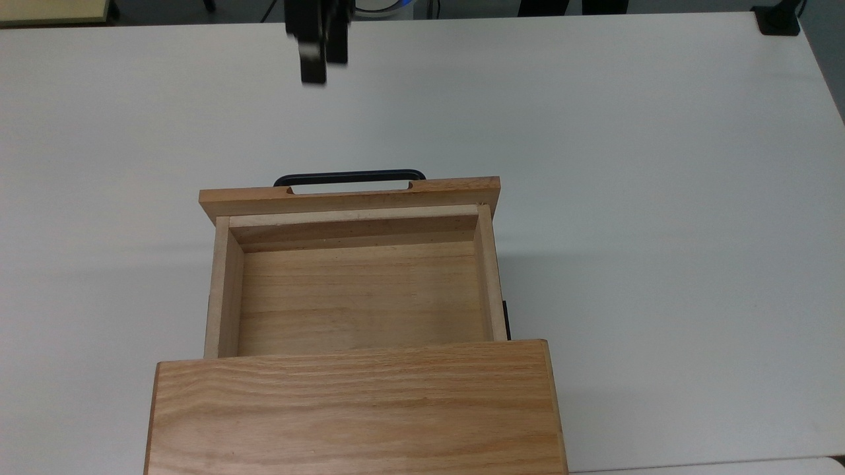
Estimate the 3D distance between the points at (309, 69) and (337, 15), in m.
0.097
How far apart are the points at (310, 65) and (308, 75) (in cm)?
0.9
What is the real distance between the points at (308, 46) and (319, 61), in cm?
1.6
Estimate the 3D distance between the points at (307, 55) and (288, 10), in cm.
4.4
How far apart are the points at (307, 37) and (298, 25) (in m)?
0.011
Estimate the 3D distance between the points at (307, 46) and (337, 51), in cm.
9.2
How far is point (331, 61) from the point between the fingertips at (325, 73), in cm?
3.9
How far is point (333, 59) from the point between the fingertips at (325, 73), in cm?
3.9
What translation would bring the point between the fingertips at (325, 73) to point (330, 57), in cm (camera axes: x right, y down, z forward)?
0.0, -2.5, 3.1
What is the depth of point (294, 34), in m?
0.481
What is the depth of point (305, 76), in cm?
51.2
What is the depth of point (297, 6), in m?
0.496
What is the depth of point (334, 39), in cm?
58.2
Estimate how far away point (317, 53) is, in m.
0.502
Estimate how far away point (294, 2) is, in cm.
46.6
